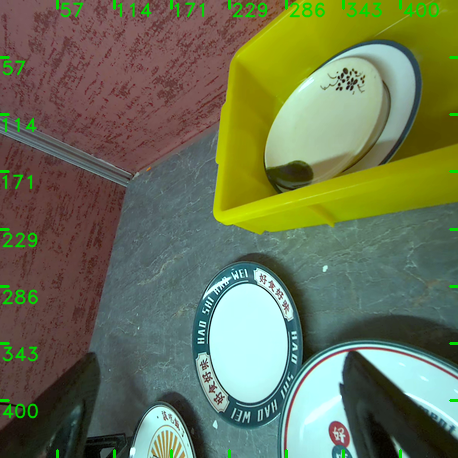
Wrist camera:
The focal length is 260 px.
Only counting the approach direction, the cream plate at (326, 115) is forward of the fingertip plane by 27.8cm.
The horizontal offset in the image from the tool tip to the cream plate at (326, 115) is 13.3cm to the right.
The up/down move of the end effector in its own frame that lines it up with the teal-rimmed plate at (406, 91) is 8.5cm up.
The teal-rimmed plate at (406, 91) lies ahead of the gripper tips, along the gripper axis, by 20.0cm.
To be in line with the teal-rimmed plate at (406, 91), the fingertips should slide 17.2cm to the right.
